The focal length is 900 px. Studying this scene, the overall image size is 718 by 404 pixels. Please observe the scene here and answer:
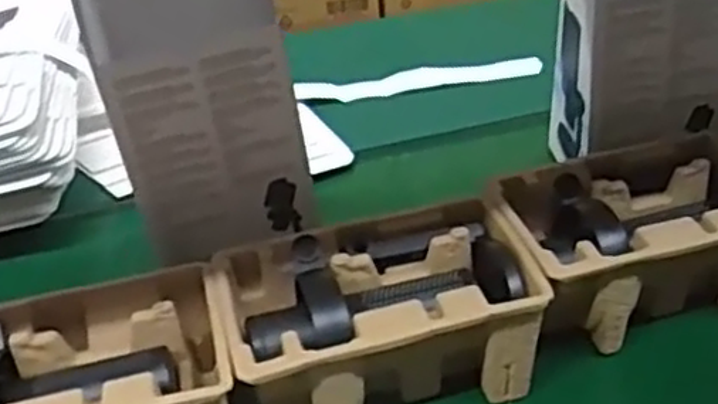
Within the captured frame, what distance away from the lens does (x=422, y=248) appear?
70.3 cm

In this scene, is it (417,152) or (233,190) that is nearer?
(233,190)

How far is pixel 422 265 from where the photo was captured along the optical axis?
0.697 metres

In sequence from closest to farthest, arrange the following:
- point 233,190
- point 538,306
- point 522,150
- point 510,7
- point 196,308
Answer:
point 538,306 < point 196,308 < point 233,190 < point 522,150 < point 510,7

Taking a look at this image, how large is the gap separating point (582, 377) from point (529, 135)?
1.197 feet

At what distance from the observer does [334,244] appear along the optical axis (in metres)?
0.687

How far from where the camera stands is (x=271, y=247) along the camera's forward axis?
686 millimetres

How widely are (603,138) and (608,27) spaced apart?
109 millimetres

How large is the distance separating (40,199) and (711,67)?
65.5 centimetres

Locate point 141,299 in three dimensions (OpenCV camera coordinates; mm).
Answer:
(-160, 73, 680)

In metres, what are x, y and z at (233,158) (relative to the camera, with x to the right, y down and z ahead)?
(-0.105, -0.037, 0.772)

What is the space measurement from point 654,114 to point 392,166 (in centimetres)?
28.6

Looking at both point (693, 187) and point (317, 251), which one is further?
point (693, 187)

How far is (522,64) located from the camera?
1157 mm

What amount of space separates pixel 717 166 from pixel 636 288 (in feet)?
0.511

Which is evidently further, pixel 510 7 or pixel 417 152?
pixel 510 7

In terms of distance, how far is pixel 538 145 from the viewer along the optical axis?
0.974 m

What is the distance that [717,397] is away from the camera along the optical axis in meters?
0.675

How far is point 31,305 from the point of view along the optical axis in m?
0.664

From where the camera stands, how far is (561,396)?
68.3 centimetres

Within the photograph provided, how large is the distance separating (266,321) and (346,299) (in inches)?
2.39

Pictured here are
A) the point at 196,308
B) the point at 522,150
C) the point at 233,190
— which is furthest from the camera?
the point at 522,150

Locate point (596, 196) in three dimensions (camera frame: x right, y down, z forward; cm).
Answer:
(19.6, -0.5, 72.5)
